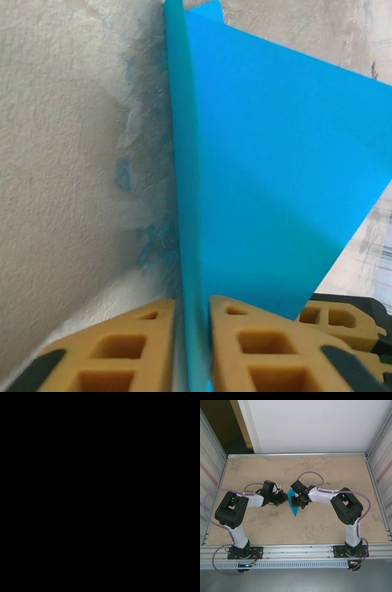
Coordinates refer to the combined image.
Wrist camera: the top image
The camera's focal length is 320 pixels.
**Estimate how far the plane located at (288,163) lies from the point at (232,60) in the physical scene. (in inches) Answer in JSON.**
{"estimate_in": 1.5}

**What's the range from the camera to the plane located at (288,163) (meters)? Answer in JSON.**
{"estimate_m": 0.104}

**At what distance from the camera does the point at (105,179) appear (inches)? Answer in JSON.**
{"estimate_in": 3.6}

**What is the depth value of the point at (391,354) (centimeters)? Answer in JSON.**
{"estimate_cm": 11.6}

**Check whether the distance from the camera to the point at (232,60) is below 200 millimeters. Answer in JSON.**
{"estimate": true}

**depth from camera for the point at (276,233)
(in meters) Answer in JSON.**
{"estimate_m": 0.109}

